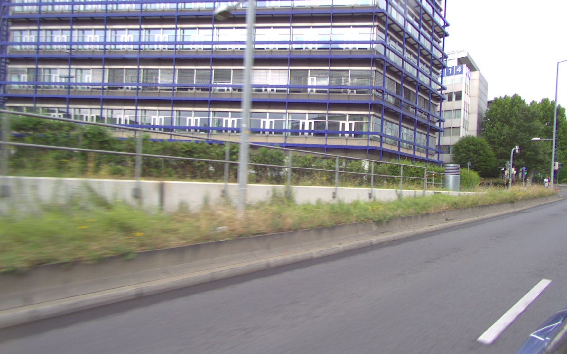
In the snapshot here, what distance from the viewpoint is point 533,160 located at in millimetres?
52741

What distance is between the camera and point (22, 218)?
4.96 m

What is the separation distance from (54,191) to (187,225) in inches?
92.7

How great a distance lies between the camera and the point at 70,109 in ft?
110

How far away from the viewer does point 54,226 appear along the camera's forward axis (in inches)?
175

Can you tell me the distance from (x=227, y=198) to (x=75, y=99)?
32076 millimetres

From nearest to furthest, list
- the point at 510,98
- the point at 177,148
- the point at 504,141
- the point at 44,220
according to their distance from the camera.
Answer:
1. the point at 44,220
2. the point at 177,148
3. the point at 504,141
4. the point at 510,98

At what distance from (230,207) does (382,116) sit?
23323 millimetres

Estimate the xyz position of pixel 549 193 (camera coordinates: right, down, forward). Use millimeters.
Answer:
(19572, 1137, 23452)

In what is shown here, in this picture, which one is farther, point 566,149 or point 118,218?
point 566,149

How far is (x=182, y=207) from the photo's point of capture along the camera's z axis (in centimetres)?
694

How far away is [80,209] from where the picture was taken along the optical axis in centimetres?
570

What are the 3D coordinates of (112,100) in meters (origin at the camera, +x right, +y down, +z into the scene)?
(-16.71, -7.24, 31.30)

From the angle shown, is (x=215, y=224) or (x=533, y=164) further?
(x=533, y=164)

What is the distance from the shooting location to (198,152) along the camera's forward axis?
495 inches

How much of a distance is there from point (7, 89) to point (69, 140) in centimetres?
3405

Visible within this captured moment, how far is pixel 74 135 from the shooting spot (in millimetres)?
10101

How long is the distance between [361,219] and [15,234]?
263 inches

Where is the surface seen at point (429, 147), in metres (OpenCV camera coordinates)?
(16.23, -3.14, 35.39)

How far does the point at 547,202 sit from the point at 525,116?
43.0 metres

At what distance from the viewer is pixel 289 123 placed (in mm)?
29170

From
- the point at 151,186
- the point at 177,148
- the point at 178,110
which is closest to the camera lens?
the point at 151,186

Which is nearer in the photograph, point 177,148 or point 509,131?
point 177,148
